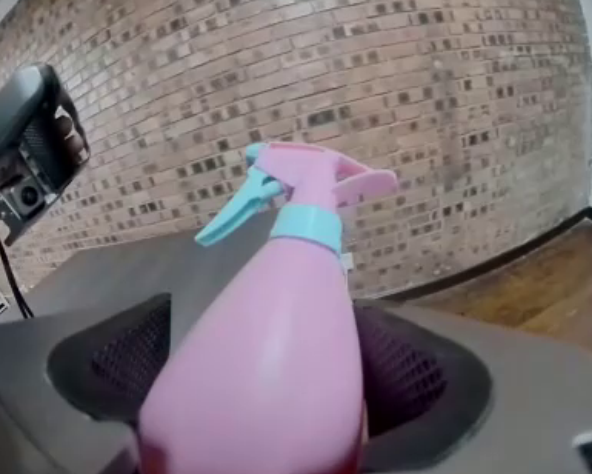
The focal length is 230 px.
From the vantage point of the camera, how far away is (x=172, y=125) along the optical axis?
0.796m

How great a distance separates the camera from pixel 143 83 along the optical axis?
0.692 meters

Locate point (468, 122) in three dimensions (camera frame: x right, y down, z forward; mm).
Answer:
(792, -459, 846)

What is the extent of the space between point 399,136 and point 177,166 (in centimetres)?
96.2

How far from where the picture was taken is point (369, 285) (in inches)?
49.14

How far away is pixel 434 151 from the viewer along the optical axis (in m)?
0.907

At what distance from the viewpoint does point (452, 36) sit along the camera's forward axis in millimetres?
656

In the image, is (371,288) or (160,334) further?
(371,288)

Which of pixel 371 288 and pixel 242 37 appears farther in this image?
pixel 371 288

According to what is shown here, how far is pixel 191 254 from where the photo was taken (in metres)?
0.759

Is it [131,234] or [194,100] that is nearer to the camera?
[194,100]

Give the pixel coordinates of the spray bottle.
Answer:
[260,397]

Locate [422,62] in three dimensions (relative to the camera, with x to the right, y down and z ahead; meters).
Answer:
(0.541, -0.660, 0.717)

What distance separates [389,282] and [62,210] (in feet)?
6.384

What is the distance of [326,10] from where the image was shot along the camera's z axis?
60.5 centimetres

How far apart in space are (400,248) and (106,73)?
163.2cm

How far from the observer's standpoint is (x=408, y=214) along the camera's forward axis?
1.050 m

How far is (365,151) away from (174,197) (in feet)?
2.862
